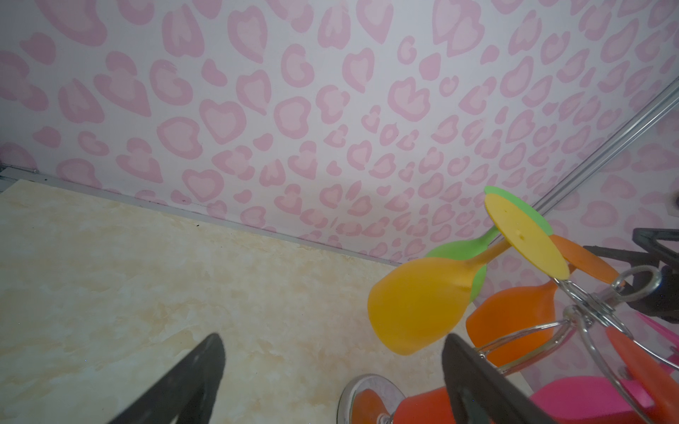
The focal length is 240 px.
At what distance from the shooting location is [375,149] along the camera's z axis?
0.516 metres

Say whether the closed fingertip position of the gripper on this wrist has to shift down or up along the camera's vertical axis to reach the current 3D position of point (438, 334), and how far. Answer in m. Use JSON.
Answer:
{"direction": "down", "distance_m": 0.064}

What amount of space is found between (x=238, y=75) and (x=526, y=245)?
0.422 m

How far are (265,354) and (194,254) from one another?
199 mm

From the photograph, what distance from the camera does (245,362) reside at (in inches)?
13.25

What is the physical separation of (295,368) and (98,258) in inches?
12.64

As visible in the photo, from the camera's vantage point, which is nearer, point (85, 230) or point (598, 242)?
point (85, 230)

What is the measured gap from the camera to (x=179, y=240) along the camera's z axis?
1.376ft

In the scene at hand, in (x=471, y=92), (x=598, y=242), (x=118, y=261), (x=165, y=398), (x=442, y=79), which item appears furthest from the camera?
(x=598, y=242)

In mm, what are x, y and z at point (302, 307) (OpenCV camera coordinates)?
(-53, 169, 449)

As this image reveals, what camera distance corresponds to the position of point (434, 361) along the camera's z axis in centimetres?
52.1

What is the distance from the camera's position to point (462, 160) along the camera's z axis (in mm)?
588

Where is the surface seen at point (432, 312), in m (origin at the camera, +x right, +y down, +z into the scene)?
(0.098, 0.090, 0.228)

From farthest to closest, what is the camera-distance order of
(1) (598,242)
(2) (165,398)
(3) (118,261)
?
(1) (598,242) → (3) (118,261) → (2) (165,398)

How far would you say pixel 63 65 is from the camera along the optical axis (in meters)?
0.325

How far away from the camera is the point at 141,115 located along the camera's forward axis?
38.0cm

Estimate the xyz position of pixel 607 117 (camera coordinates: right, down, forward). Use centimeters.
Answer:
(70.2, -22.4, 60.1)

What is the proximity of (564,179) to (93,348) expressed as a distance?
3.563 feet

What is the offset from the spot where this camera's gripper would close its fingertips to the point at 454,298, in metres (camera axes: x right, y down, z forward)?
(0.118, 0.025, 0.129)

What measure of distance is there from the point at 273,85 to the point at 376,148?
238 millimetres

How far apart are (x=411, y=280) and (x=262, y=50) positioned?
0.375 metres

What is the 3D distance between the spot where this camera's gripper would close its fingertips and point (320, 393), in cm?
33.5

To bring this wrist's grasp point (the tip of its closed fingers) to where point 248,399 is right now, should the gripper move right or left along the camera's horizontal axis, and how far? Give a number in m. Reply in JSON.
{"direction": "left", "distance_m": 0.105}

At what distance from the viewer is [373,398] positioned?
37.0 cm

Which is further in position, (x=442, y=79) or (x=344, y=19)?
(x=442, y=79)

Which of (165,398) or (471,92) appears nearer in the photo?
(165,398)

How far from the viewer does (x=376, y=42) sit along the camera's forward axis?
1.306ft
